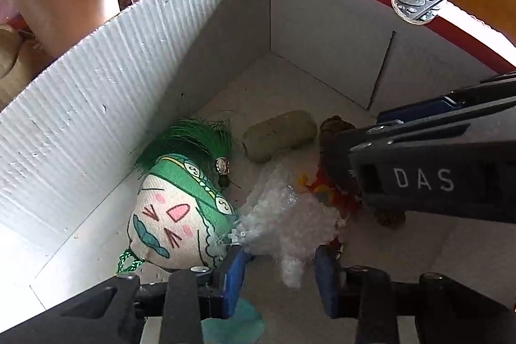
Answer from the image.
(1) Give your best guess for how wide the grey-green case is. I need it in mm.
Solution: 25 millimeters
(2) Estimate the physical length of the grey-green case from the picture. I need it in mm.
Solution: 52 millimeters
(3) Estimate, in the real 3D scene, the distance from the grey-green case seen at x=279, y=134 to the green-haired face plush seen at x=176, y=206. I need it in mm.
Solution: 88 millimeters
